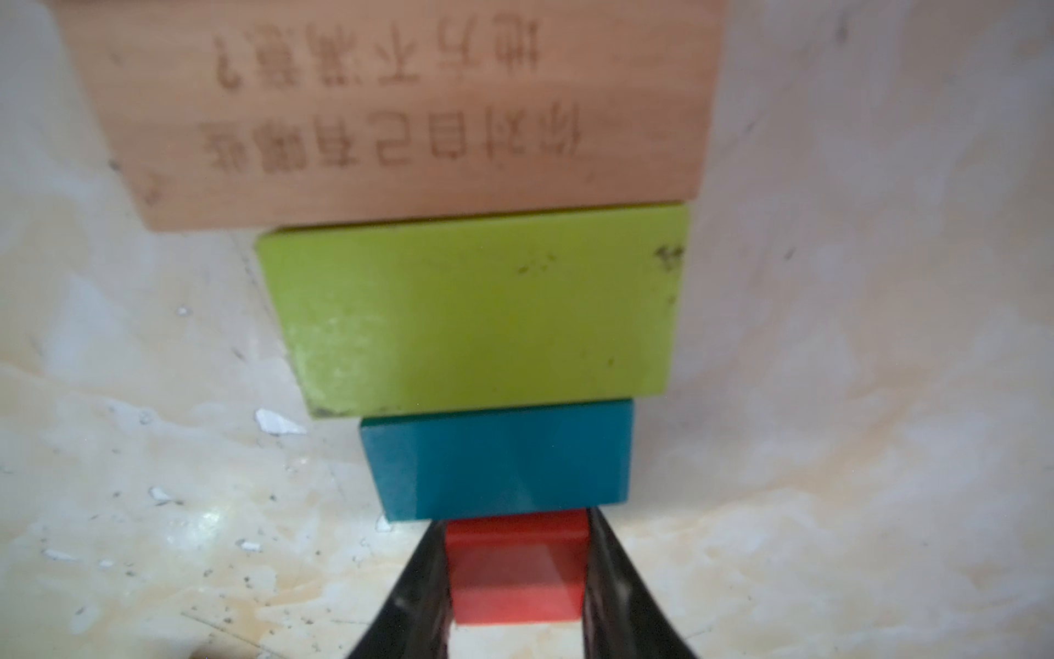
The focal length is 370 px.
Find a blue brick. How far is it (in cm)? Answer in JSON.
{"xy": [459, 465], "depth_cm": 6.9}
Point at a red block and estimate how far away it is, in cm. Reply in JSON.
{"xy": [517, 557], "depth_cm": 8.1}
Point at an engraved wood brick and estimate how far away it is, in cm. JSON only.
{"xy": [276, 113], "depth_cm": 4.4}
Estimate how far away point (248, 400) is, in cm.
7.8
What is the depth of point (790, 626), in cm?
12.0
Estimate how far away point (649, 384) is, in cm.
6.2
